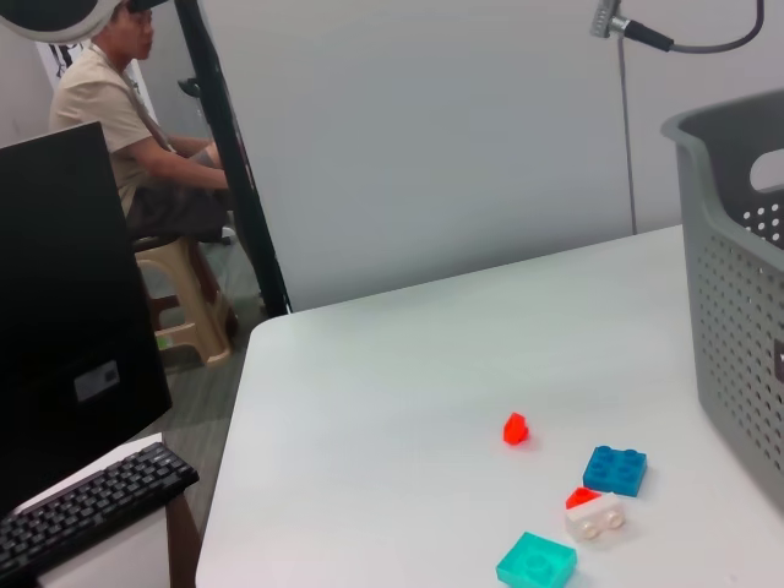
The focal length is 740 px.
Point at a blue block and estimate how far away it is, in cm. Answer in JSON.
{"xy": [614, 471], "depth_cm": 45.1}
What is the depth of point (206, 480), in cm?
182.7
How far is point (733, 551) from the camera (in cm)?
38.8
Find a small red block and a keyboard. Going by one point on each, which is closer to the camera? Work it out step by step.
Small red block: at (516, 429), depth ≈ 50.6 cm
Keyboard: at (75, 520), depth ≈ 83.1 cm
Depths: 50.6 < 83.1
Closer to the camera: small red block
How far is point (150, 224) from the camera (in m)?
2.364
